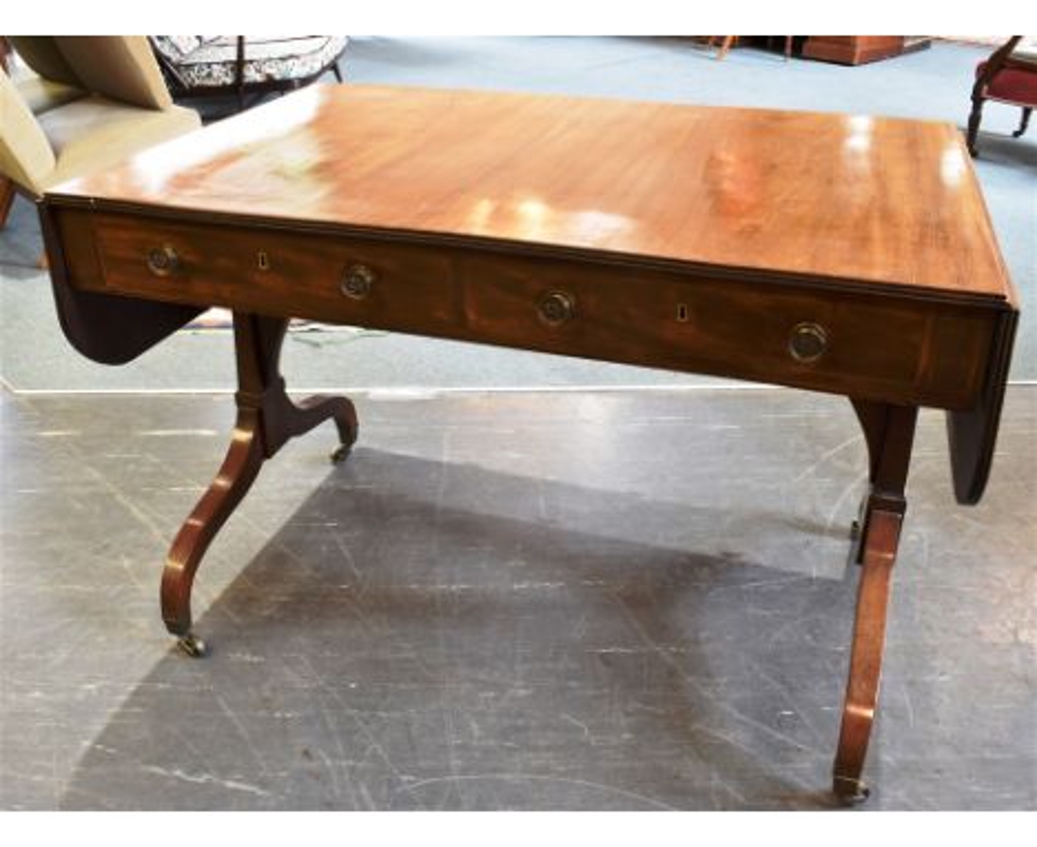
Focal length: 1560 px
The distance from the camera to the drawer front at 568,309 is 1.57 meters.
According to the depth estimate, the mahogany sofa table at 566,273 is 1.56 meters from the camera.
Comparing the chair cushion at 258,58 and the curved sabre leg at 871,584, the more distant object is the chair cushion.
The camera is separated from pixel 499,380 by 2.59 meters.
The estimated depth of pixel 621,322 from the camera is 1.57 meters.
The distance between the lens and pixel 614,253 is 1.53 meters.
